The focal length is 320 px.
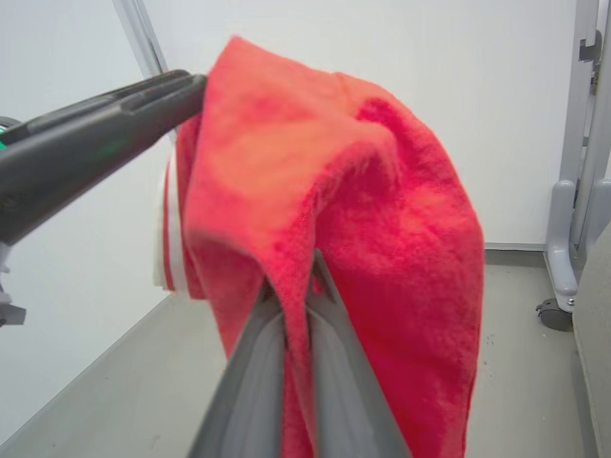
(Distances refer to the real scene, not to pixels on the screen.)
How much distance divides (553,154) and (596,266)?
0.307m

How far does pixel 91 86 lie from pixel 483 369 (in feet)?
3.368

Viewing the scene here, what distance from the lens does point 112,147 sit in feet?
0.338

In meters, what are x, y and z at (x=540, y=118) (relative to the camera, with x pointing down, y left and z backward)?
(-0.218, -0.461, -0.640)

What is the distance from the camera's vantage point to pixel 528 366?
0.589 m

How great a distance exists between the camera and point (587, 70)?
575 mm

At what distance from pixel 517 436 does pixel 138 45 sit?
1156 millimetres

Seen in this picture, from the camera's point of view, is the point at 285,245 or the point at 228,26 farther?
the point at 228,26

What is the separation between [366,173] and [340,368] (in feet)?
0.215

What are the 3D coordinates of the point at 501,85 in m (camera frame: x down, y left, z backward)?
(-0.282, -0.384, -0.637)

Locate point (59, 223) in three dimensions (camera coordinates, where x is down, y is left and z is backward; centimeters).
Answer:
(-1.1, 54.3, -66.0)

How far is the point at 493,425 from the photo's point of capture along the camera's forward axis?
51.7 centimetres

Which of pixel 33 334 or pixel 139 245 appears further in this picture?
pixel 139 245

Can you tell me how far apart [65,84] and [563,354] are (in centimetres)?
114.3

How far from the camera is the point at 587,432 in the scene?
476mm

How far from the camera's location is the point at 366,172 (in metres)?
0.107

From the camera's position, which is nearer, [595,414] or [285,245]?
[285,245]

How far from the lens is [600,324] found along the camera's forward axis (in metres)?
0.404

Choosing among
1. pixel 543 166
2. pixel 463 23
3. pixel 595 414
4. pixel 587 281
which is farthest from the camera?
pixel 543 166

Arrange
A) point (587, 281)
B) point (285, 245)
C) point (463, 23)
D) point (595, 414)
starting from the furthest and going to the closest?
point (463, 23) > point (587, 281) > point (595, 414) > point (285, 245)

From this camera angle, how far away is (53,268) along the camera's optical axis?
2.158 ft

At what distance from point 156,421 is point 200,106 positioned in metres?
0.763

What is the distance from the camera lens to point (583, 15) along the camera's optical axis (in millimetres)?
540
